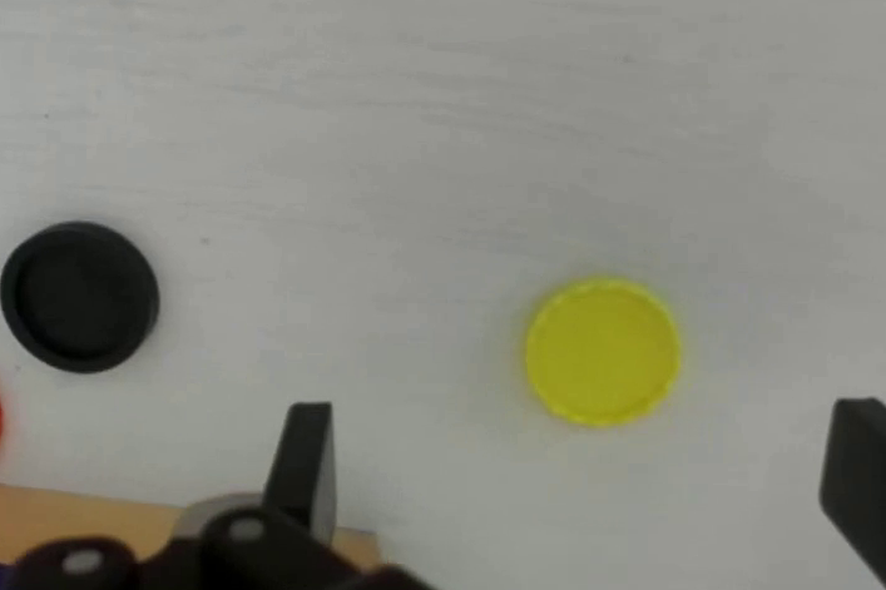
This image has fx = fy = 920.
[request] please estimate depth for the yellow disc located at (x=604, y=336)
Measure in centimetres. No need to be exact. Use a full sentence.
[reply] The depth of the yellow disc located at (x=604, y=336) is 19 cm.
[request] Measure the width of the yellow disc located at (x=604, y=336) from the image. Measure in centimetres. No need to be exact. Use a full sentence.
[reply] From the image, the width of the yellow disc located at (x=604, y=336) is estimated at 3 cm.
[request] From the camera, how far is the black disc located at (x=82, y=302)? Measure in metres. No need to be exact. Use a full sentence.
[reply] The camera sees the black disc located at (x=82, y=302) at a depth of 0.19 m.
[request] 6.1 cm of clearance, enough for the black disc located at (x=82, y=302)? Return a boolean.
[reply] True
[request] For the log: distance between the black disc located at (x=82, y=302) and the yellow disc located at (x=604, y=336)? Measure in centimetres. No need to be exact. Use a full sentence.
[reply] The distance of the black disc located at (x=82, y=302) from the yellow disc located at (x=604, y=336) is about 11 cm.
